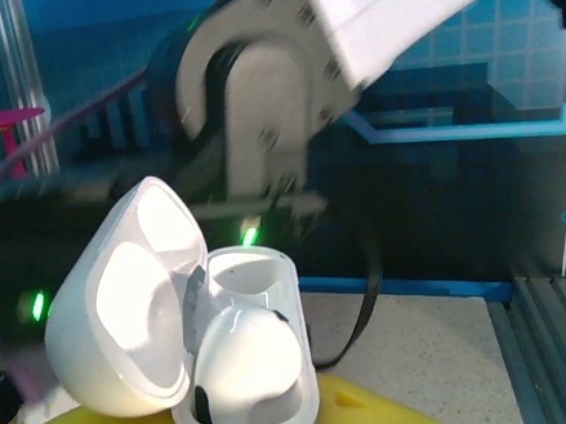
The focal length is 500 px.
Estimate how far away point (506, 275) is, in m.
0.698
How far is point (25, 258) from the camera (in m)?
0.179
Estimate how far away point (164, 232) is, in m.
0.093
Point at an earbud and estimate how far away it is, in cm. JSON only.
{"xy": [248, 364], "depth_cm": 6.8}
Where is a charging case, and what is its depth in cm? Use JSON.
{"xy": [133, 307], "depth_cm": 6.9}
